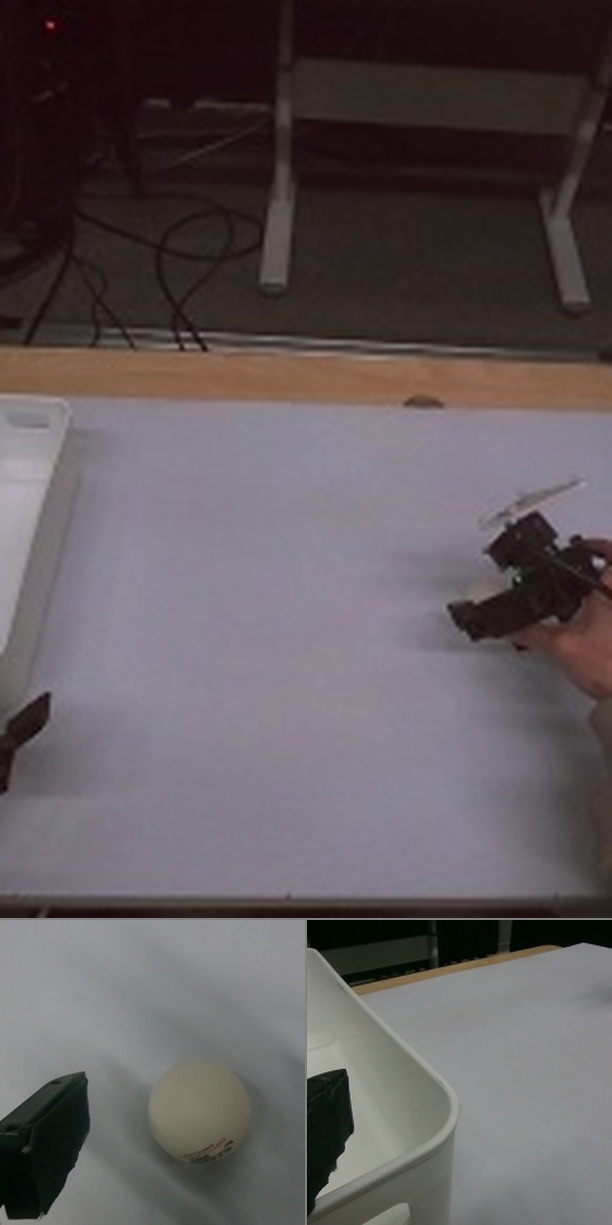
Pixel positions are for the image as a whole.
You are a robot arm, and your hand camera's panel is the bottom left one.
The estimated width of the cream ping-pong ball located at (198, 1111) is 3.6 centimetres.
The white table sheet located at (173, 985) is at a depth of 14.4 centimetres.
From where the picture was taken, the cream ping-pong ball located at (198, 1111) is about 9.4 centimetres away.
